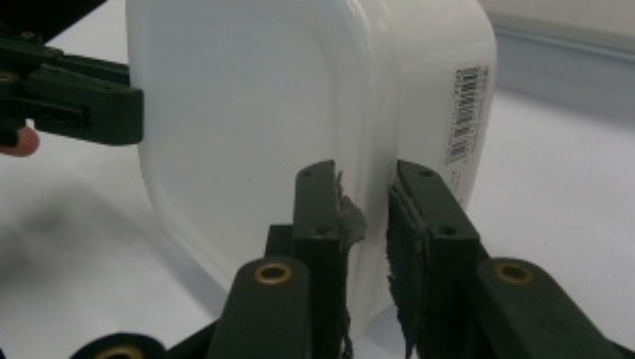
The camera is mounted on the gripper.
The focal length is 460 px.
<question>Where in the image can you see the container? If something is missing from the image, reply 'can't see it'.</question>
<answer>x=279, y=79</answer>
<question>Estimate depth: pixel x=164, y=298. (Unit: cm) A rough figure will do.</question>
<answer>about 22 centimeters</answer>
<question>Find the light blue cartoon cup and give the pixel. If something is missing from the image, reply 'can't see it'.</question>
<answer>can't see it</answer>
